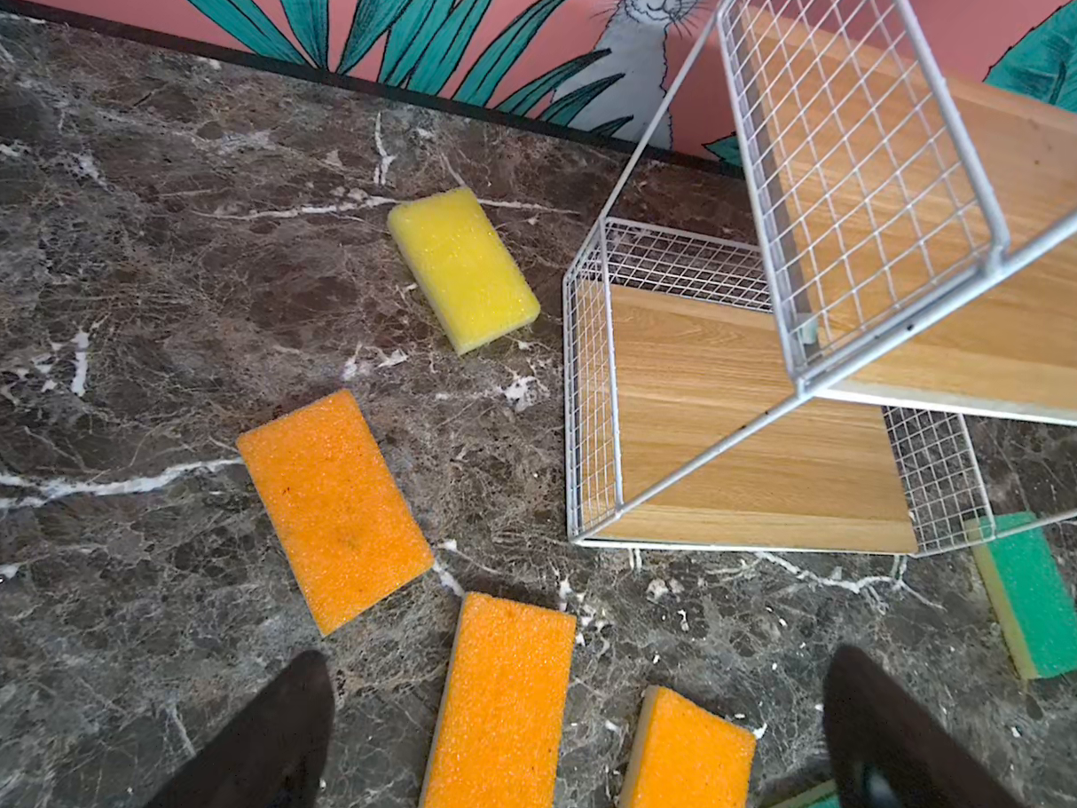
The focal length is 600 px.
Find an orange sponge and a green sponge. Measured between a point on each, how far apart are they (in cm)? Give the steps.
Orange sponge: at (357, 550), depth ≈ 34.1 cm
Green sponge: at (1049, 642), depth ≈ 48.3 cm
Difference in the image plane ≈ 52.1 cm
Depth difference = 48.3 - 34.1 = 14.2 cm
Total distance = √(difference in the image plane² + depth difference²) = √(52.1² + 14.2²) = 54.0 cm
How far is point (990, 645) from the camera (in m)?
0.486
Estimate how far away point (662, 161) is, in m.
0.620
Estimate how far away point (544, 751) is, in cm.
33.0
